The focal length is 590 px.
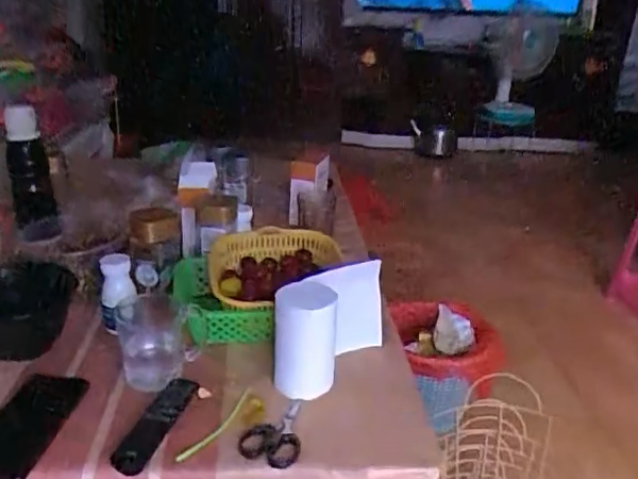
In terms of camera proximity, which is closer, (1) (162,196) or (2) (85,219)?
(2) (85,219)

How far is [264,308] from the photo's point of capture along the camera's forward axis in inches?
30.14

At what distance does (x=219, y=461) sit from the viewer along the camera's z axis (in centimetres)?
61.0

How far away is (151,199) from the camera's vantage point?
1.084m

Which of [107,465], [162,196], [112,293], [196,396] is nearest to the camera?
[107,465]

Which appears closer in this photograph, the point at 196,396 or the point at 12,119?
the point at 196,396

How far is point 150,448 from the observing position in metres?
0.603

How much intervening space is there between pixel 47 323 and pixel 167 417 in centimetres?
29.1

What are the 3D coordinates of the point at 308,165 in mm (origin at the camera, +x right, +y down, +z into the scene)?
(-20, -142, 1137)

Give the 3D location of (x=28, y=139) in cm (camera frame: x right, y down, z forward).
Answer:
(-48.9, -16.7, 97.3)

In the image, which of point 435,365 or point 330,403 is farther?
point 435,365

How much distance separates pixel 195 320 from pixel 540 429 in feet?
1.765

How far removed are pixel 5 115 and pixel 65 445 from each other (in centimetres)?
63.9

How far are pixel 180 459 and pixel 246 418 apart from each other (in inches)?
3.61

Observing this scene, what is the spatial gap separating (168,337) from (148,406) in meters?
0.082

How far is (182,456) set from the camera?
60.2 centimetres

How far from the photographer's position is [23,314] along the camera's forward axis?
84.2cm

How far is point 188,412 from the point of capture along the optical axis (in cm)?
65.7

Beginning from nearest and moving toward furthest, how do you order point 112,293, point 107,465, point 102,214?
1. point 107,465
2. point 112,293
3. point 102,214

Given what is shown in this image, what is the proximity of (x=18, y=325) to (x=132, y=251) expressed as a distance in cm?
19.2

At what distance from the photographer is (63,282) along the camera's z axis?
83.8 centimetres

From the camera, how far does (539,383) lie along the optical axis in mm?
1022

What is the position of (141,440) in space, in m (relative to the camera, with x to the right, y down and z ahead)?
(-0.187, 0.211, 0.614)
